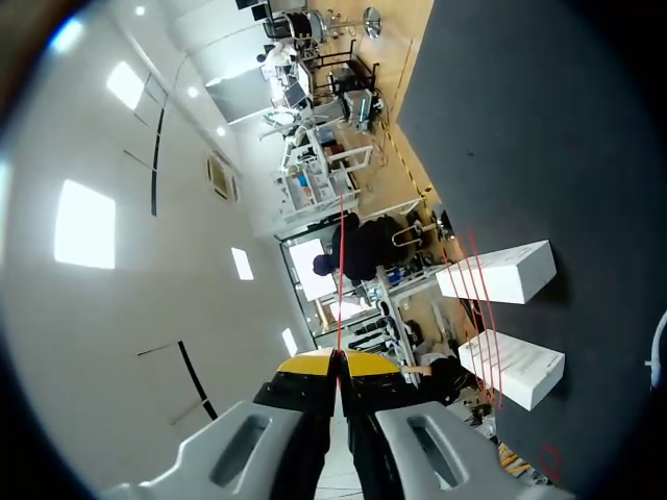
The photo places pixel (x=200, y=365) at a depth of 5 feet.
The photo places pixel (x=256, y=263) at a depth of 15 feet.
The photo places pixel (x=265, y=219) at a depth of 16 feet.
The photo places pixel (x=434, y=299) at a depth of 8 feet.
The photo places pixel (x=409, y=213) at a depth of 8 feet.
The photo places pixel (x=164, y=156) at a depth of 6 feet.
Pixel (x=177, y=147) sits 7 feet from the camera.
